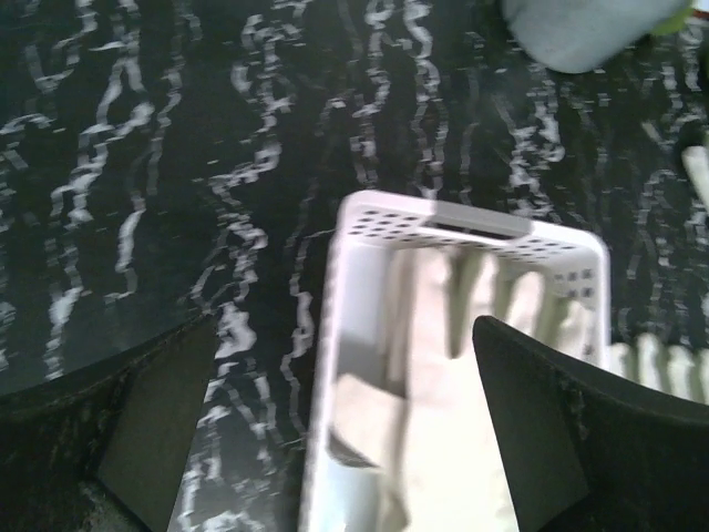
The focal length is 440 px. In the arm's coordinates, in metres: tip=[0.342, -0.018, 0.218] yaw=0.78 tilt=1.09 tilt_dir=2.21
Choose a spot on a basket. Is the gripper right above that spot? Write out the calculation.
Basket: pixel (378, 222)
Spot straight below the gripper: (279, 342)
Offset right in the image ≈ 0.064 m
Offset up in the image ≈ 0.089 m
Image right, in the arm's axes = (cos(yaw), sin(yaw)) = (cos(0.78), sin(0.78)) = (0.711, 0.703)
Image up, in the arm's axes = (-sin(yaw), cos(yaw)) = (-0.703, 0.711)
Move = offset right × image right + offset up × image up = 0.064 × (0.711, 0.703) + 0.089 × (-0.703, 0.711) = (-0.017, 0.108) m
New position = tip + move = (0.342, -0.018) + (-0.017, 0.108) = (0.325, 0.090) m
Distance to move = √((-0.017)² + 0.108²) = 0.109 m
Lined up (within 0.02 m)? 0.109 ≥ 0.02, so no
